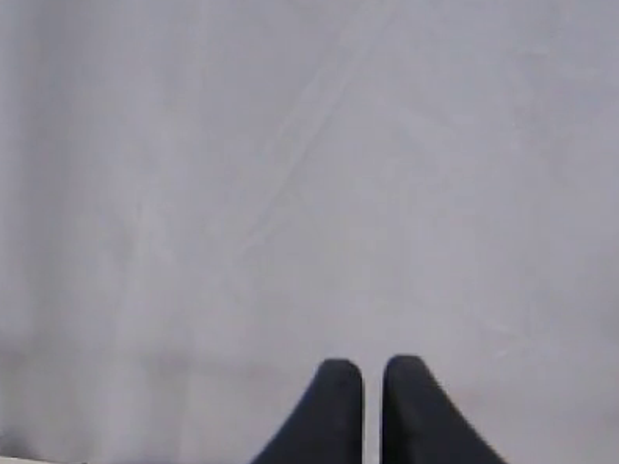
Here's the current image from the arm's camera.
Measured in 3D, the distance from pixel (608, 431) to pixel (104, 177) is 501mm.
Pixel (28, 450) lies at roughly 736mm from the camera.
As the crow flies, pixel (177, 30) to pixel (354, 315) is 286mm.
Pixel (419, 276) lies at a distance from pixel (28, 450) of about 397mm.
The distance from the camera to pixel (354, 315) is 685mm.
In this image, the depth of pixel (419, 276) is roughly 672mm.
